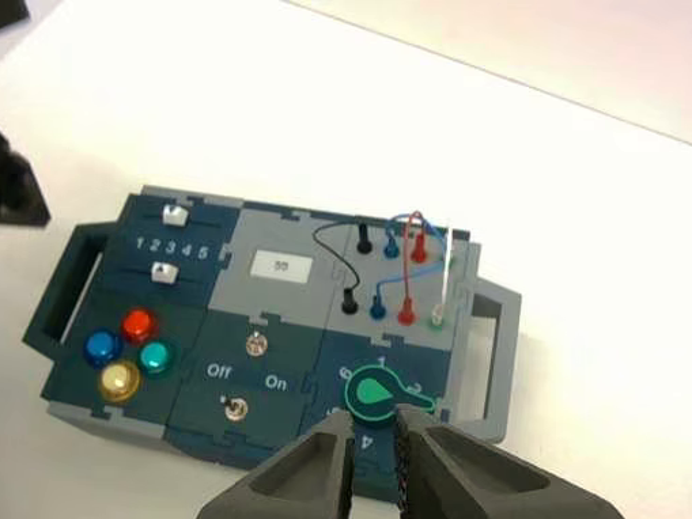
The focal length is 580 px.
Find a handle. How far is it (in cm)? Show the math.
Pixel: (90, 234)
Edges: (38, 350), (94, 224)
Span in pixels = √((94 − 38)² + (350 − 224)²) = 138 px
Physical span ≈ 12.4 cm
Distance = focal length × physical span ÷ span in pixels = 580 × 12.4 ÷ 138 = 52.1 cm
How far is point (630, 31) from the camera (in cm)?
55.9
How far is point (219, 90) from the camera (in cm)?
70.2
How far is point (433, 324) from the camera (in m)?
0.450
